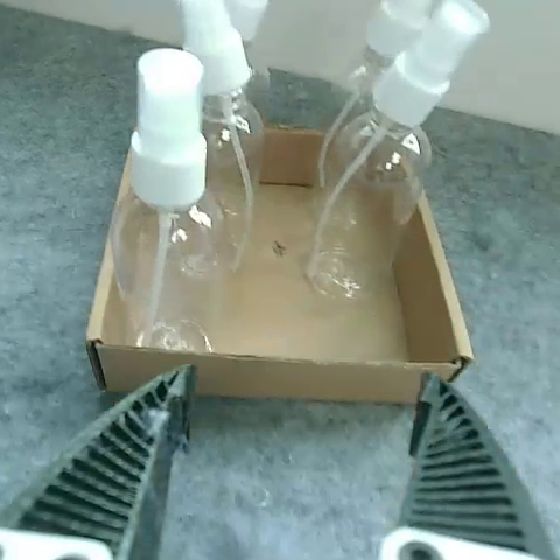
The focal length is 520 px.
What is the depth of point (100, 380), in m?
0.23
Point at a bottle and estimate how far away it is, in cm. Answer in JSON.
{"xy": [373, 189], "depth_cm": 22.5}
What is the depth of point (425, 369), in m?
0.21
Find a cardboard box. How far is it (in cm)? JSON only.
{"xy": [288, 347], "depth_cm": 25.3}
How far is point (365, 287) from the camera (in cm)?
28.0
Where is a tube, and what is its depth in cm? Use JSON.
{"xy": [379, 134], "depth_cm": 21.3}
